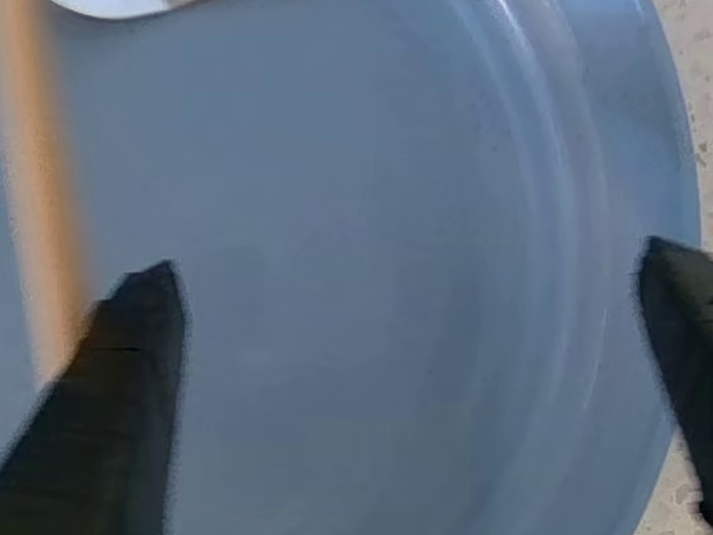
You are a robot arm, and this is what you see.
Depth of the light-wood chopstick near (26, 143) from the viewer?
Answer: 0.146 m, roughly.
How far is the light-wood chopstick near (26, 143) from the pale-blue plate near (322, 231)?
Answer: About 0.055 m, straight-line.
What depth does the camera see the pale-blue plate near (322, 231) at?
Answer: 0.161 m or so.
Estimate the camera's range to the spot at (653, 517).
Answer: Its depth is about 0.179 m.
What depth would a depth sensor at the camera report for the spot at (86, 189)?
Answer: It's about 0.156 m away.
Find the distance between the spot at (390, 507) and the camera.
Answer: Around 0.163 m.
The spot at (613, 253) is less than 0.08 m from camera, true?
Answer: nope
